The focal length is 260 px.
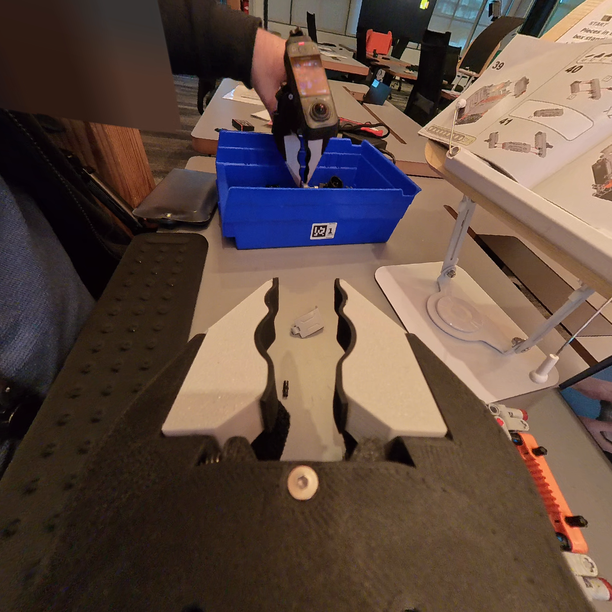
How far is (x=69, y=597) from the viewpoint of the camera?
0.121 ft

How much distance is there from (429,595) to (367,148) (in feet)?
1.941

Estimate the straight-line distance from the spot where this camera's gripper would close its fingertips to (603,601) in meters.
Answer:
0.317

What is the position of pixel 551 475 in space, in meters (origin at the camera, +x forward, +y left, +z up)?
(0.148, -0.142, -0.098)

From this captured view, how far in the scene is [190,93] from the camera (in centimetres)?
365.1

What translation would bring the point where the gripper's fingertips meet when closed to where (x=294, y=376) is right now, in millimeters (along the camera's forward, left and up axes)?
(119, 13, -90)

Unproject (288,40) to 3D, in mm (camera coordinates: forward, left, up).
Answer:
(303, 21, 313)

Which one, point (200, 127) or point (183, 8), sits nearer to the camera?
point (183, 8)

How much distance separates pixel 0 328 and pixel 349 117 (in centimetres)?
108.0

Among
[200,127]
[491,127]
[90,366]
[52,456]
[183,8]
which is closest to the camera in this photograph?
[52,456]

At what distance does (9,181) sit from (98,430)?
9.51 inches

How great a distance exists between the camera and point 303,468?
0.171 ft

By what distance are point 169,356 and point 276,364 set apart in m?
0.105

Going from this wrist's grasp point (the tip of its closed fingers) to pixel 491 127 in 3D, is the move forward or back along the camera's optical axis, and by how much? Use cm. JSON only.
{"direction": "forward", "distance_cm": 10.5}

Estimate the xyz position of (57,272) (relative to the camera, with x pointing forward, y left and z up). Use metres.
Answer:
(0.246, 0.238, 0.033)

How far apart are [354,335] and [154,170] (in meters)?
2.543

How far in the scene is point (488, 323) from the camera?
35.2 centimetres

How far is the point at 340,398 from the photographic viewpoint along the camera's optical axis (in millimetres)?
71

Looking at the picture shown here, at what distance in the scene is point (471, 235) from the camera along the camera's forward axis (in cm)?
54.5

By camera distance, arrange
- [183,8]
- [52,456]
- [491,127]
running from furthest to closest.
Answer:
1. [183,8]
2. [491,127]
3. [52,456]

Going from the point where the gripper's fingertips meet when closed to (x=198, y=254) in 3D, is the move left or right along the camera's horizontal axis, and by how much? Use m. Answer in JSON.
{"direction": "left", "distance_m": 0.149}

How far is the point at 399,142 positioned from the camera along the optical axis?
0.782 metres

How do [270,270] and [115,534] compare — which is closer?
[115,534]

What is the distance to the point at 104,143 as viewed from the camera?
494mm

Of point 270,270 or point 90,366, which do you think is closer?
point 90,366

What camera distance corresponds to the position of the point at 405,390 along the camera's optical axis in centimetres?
7.2

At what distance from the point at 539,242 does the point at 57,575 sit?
308mm
